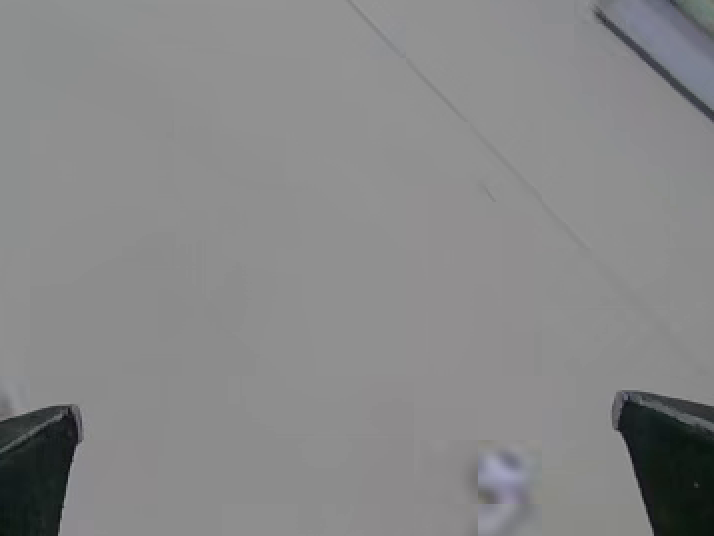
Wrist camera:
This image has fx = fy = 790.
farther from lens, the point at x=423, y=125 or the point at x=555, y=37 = point at x=555, y=37
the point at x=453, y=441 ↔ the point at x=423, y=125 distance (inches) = 7
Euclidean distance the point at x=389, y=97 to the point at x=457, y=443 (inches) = 7
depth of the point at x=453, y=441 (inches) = 10
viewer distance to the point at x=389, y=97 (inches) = 15
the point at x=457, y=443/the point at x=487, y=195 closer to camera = point at x=457, y=443
